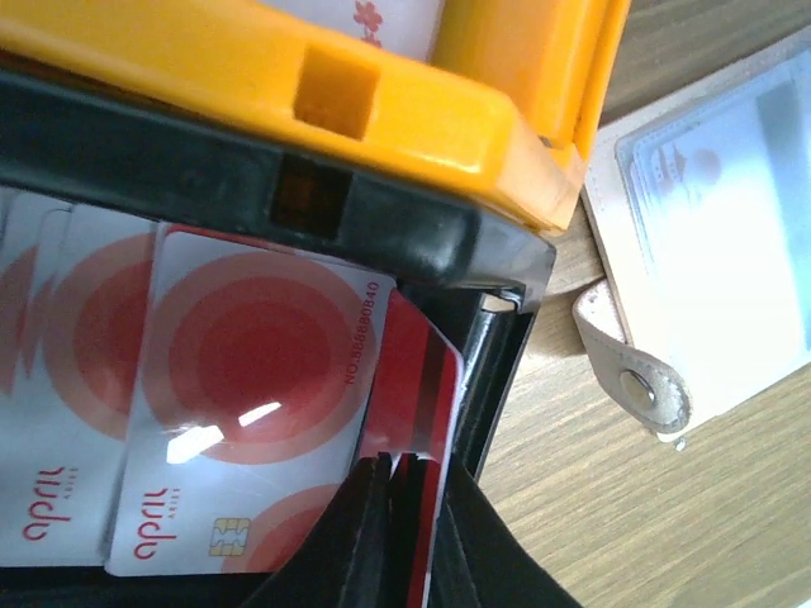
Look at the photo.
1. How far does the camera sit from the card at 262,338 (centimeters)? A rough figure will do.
The depth is 11 centimeters.
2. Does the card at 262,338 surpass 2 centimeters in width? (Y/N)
Y
